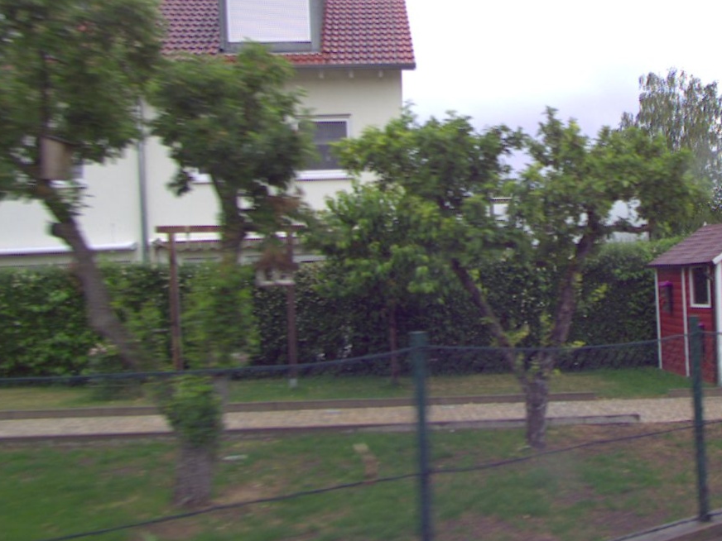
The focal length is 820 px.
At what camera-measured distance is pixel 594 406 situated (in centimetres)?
938

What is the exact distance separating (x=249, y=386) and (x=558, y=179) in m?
6.64

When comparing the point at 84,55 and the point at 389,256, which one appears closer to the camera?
the point at 84,55

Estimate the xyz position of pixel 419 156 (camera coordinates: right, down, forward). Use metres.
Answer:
(0.57, -1.04, 7.83)

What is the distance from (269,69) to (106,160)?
1.77m

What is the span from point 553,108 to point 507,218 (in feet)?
4.31

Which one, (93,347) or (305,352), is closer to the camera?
(93,347)

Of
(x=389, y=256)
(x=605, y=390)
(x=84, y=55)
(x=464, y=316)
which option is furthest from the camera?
(x=464, y=316)

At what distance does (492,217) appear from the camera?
25.9 feet

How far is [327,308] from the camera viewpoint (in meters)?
13.4

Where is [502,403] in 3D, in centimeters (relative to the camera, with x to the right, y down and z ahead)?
(172, 154, 976)

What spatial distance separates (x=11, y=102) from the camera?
6.11 m

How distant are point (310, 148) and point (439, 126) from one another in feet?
6.96

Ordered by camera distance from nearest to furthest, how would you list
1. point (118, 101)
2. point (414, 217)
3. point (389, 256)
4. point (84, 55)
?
point (84, 55), point (118, 101), point (414, 217), point (389, 256)

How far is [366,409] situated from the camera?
968cm

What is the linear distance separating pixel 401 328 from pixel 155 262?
395 centimetres

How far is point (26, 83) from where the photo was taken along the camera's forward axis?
6.11 meters

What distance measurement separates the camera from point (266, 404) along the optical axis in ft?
33.3

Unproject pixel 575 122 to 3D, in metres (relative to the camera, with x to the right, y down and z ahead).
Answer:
(2.11, -1.40, 7.90)

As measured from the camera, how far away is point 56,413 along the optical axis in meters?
10.2

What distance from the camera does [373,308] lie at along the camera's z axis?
13.3 m

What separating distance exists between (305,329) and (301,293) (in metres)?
0.60

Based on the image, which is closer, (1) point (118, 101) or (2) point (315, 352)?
(1) point (118, 101)
